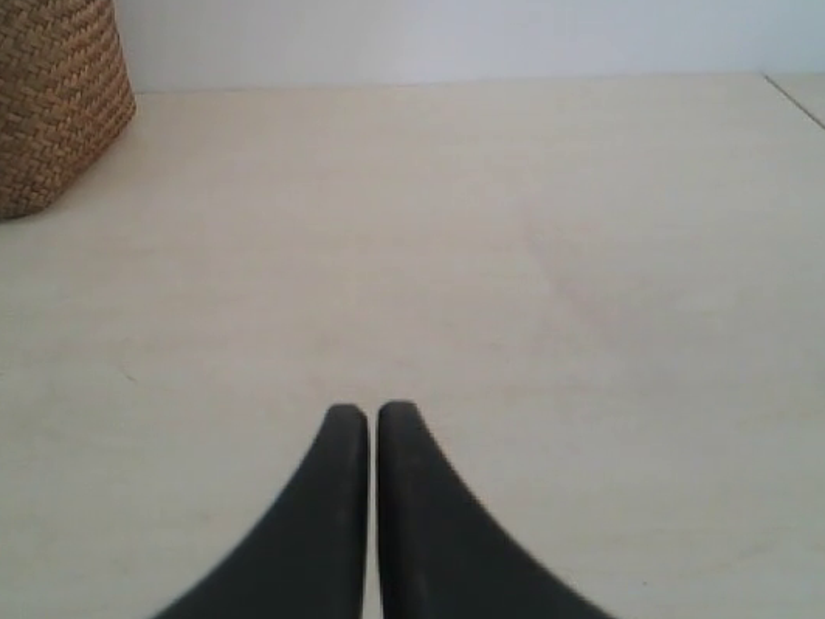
Lining my fingers up with the wicker basket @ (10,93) takes a sideways move of 208 mm left.
The approach depth from the fingertips to the wicker basket is about 351 mm.
The TCP, moving up or down in the tool frame to center on the wicker basket, needs to go 1 mm up.
